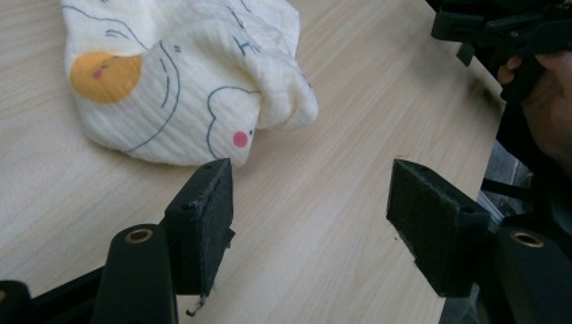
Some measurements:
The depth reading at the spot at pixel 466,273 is 72mm.
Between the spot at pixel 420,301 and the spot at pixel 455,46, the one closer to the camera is the spot at pixel 420,301.
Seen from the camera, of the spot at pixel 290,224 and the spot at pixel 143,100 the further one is the spot at pixel 290,224.
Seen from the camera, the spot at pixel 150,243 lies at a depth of 64mm.
